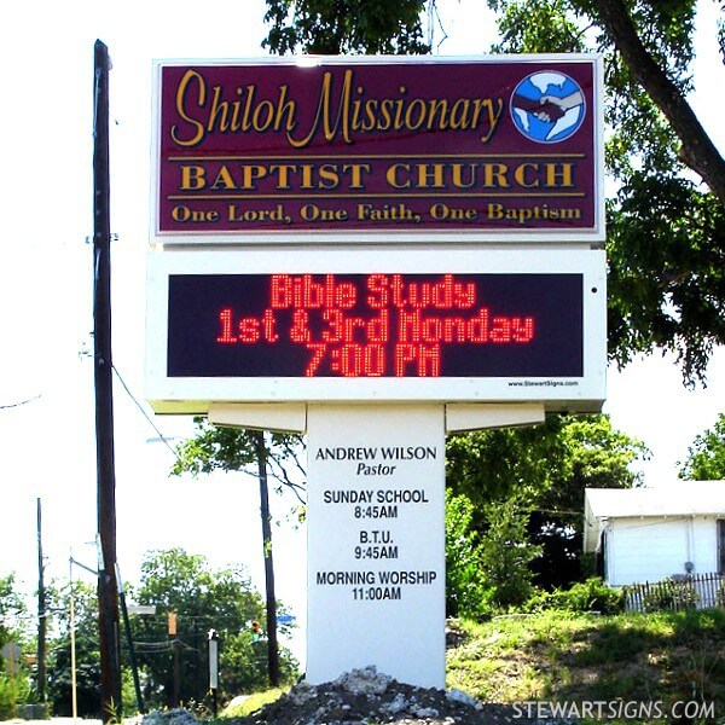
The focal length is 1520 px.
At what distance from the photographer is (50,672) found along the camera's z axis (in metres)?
58.8

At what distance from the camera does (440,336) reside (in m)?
13.2

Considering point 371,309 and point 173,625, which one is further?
point 173,625

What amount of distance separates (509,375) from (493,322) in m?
0.48

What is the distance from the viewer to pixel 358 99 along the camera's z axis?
47.2 ft

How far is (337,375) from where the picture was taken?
1326 cm

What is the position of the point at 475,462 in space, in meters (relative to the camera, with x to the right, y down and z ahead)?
(1.92, 1.69, 25.84)

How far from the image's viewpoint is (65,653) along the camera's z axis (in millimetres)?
58750

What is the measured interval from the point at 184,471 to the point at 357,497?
14354mm

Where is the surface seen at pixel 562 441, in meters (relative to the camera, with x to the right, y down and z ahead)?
(3.44, 1.36, 26.19)

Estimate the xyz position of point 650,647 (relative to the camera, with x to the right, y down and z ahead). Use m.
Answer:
(3.17, 3.13, 16.77)

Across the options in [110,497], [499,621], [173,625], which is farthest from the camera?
[173,625]

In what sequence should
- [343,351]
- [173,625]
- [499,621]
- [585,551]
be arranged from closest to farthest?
[343,351], [499,621], [173,625], [585,551]

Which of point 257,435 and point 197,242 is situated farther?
point 257,435

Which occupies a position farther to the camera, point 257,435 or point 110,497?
point 257,435

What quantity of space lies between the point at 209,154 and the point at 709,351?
9549 millimetres

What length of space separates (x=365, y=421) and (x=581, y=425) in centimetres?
2688

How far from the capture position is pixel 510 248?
45.5 feet

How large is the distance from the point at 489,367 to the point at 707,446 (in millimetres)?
53406

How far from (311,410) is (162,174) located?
261 centimetres

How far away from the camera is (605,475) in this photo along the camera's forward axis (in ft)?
189

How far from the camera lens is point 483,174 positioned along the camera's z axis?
14109mm

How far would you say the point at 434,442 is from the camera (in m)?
14.0
